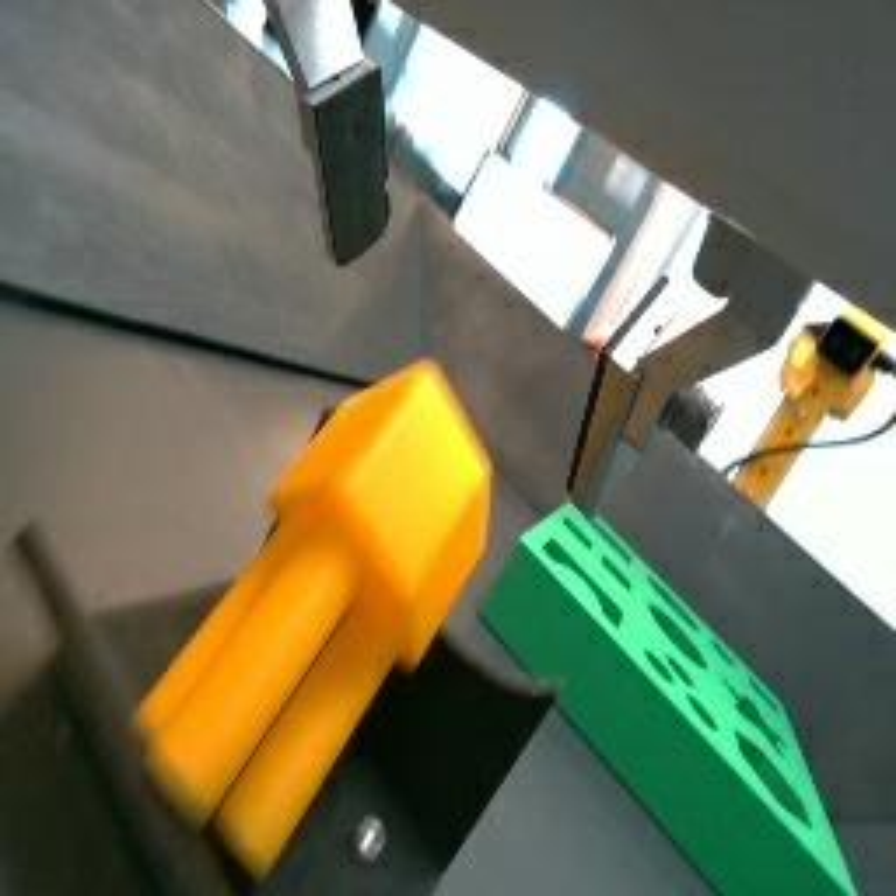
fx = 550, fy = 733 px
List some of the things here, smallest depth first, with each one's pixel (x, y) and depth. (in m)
- orange plastic block: [379, 526], 0.143 m
- black metal holder: [435, 743], 0.193 m
- green block with holes: [701, 743], 0.311 m

